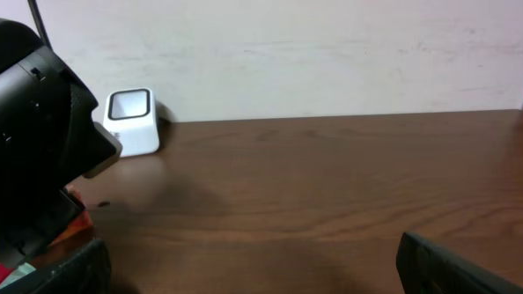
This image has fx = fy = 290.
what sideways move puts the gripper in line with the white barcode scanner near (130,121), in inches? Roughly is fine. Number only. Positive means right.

-8

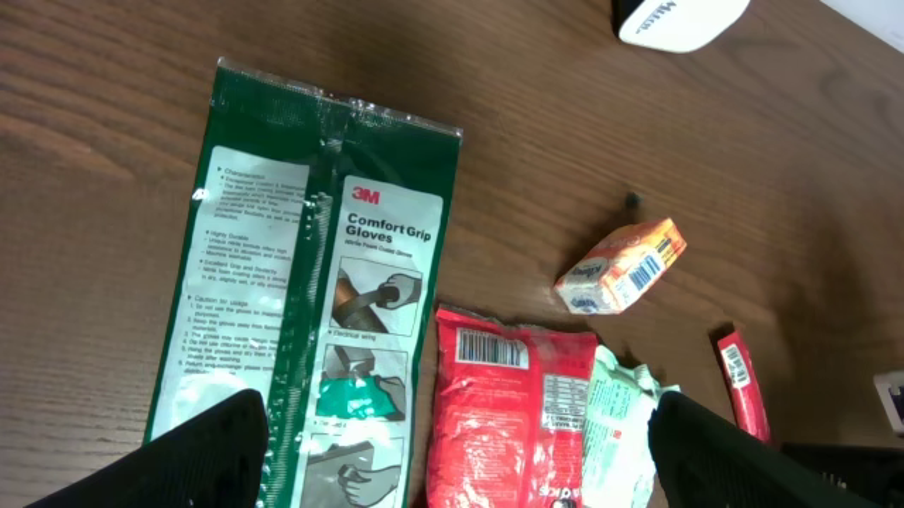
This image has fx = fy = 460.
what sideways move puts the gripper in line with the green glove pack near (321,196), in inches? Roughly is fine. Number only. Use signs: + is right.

-3

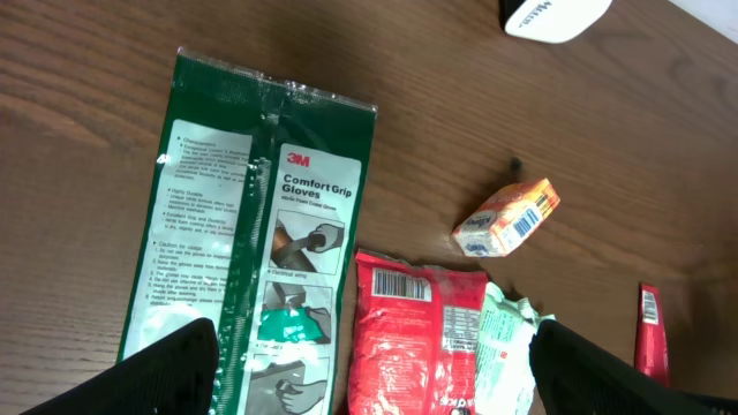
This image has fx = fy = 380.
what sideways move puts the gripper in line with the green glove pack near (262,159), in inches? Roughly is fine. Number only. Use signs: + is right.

-3

